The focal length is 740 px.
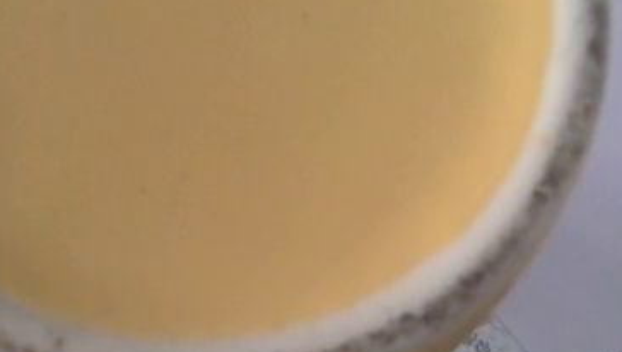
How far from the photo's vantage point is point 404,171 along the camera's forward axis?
5.8cm

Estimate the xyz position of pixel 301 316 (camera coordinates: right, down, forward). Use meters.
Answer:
(-0.001, 0.010, 0.053)

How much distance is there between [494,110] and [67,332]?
37 mm

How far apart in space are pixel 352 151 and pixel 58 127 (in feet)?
0.074

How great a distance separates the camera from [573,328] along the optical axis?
698 mm

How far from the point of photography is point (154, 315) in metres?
0.051

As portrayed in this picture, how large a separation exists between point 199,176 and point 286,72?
1.1 centimetres

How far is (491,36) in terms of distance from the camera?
2.48 inches

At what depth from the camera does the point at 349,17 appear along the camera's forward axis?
0.062 metres

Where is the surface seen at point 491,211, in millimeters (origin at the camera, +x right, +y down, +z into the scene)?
(13, 3, 58)

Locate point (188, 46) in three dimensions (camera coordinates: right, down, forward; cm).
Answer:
(-1.0, -1.0, 5.9)

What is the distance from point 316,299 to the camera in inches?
2.10

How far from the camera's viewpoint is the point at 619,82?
599 millimetres

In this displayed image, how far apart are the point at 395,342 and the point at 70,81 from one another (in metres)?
0.031

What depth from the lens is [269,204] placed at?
5.6 centimetres

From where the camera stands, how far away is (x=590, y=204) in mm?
651

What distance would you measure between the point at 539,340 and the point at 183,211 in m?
0.755

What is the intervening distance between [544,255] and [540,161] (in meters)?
0.699
